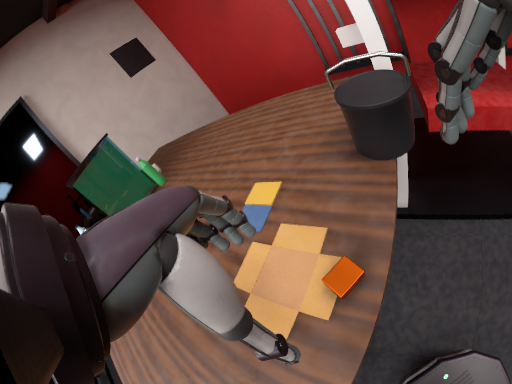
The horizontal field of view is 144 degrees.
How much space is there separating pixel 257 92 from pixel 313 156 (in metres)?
3.091

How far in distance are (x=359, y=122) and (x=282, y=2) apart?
2631 millimetres

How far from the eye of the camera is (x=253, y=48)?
252.4cm

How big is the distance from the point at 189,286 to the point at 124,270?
0.029 m

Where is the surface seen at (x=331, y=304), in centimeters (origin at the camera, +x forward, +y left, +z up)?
(30.0, -13.1, -19.5)

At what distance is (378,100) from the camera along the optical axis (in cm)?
32.4

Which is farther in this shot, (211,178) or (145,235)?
(211,178)

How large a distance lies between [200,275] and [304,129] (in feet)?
2.305

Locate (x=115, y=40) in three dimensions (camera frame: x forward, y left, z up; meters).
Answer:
(2.056, 2.234, 2.409)

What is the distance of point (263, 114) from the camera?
100.1 cm

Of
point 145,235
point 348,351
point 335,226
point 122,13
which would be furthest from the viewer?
point 122,13

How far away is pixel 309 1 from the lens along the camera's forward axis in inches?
63.36

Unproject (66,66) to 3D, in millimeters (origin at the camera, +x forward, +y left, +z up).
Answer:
(1572, 2660, 1762)

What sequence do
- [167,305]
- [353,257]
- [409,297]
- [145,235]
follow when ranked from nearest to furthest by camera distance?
[145,235] → [353,257] → [167,305] → [409,297]

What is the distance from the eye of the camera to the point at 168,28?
2.549 meters

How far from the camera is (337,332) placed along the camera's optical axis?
0.865 feet

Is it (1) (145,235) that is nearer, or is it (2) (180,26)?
(1) (145,235)

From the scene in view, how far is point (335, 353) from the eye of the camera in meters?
0.240

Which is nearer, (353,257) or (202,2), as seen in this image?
(353,257)

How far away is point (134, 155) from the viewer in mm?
2567

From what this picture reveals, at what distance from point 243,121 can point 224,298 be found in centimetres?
110.4

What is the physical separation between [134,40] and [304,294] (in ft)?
12.959

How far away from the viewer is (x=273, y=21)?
2.051 meters
